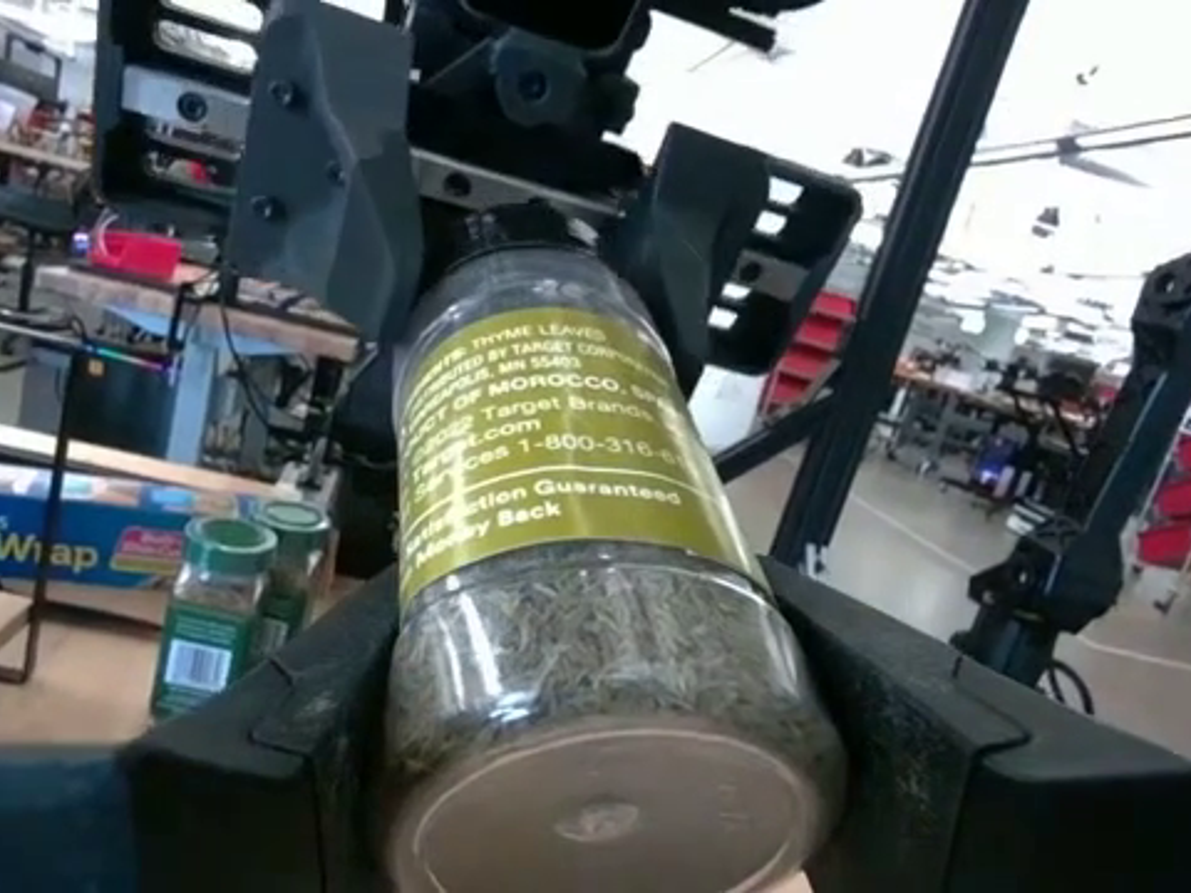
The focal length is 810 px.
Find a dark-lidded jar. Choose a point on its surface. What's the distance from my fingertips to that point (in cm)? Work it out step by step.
Where the fingertips would meet: pixel (578, 594), depth ≈ 11.0 cm
Dark-lidded jar: pixel (209, 623), depth ≈ 38.6 cm
Forward = object depth - fingertip depth = 38.6 - 11.0 = 27.6 cm
Right of the fingertips ≈ -15.2 cm
Down from the fingertips ≈ 6.3 cm
Straight-line distance = √(forward² + right² + down²) = √(27.6² + (-15.2)² + 6.3²) = 32.1 cm
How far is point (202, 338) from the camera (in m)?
2.12
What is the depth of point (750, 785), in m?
0.07
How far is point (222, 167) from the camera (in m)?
0.19
